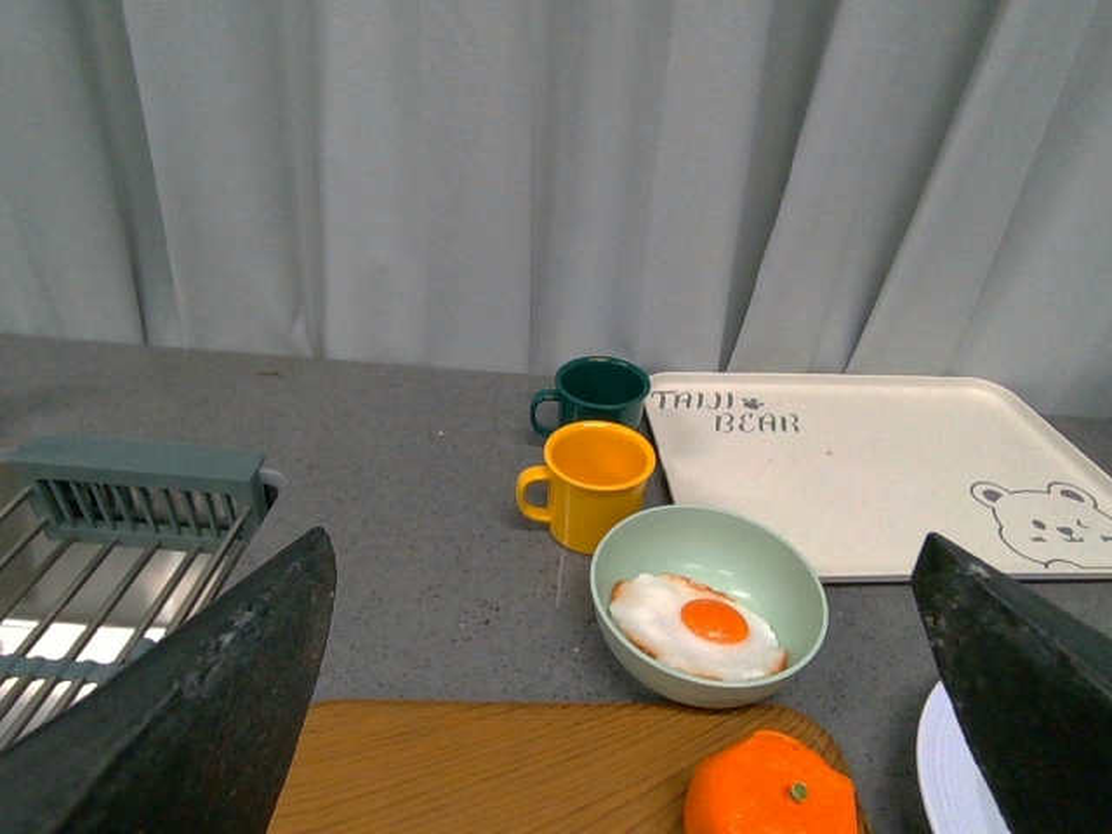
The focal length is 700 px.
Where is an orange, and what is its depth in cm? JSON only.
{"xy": [774, 787], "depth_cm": 28.5}
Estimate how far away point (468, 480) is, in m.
0.552
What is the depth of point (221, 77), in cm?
55.3
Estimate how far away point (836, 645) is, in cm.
43.4
